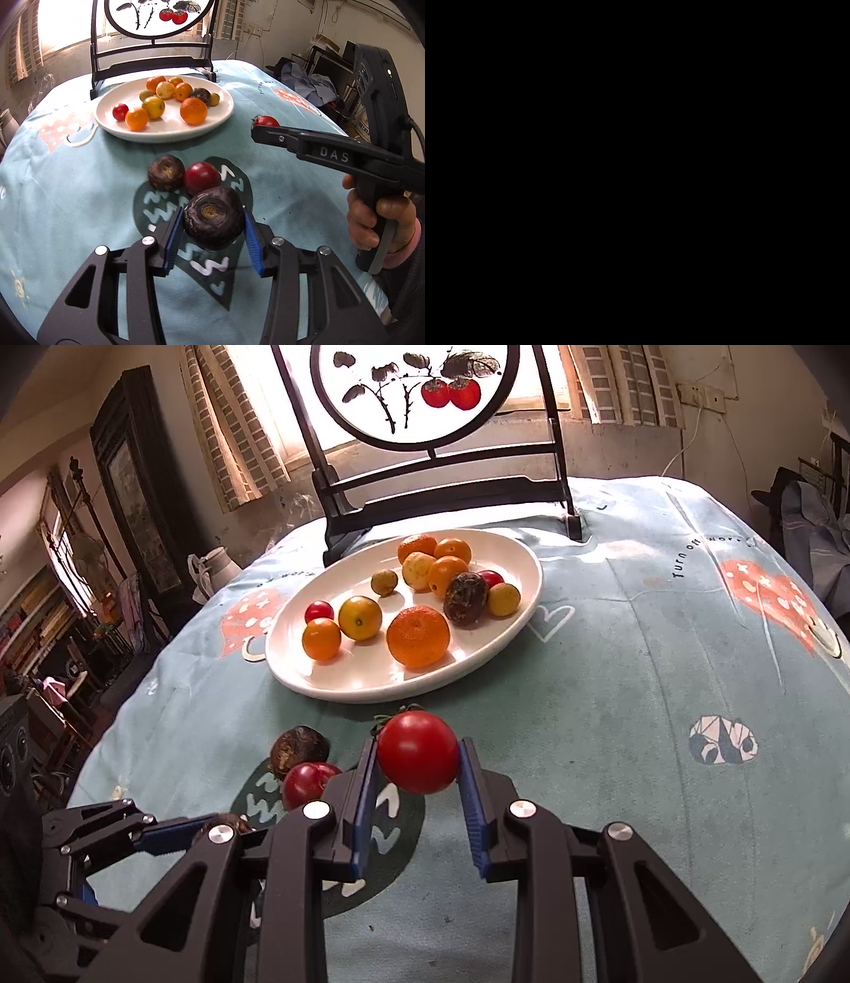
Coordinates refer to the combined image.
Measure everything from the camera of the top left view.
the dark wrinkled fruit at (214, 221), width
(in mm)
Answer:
42 mm.
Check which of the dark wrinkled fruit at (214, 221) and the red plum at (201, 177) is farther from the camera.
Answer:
The red plum.
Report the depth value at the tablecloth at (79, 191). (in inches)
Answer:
5.8 in.
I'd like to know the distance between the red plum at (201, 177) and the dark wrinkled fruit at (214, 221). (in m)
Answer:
0.067 m.
